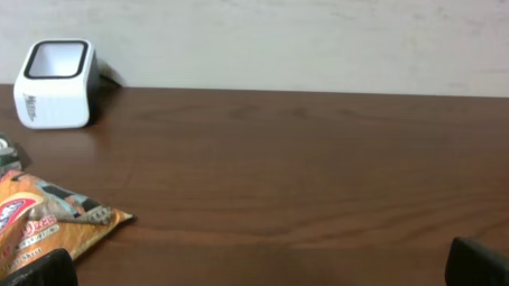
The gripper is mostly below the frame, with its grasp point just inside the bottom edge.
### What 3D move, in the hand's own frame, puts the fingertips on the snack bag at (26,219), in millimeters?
177 mm left, 97 mm down, 157 mm forward

